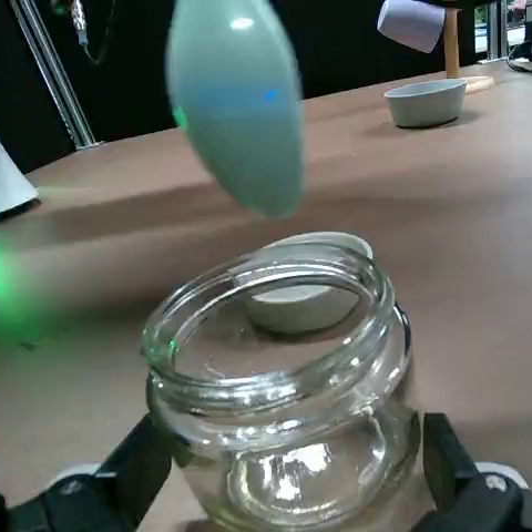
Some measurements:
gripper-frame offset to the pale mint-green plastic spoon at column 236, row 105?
left 1.2 inches, up 4.7 inches and forward 1.7 inches
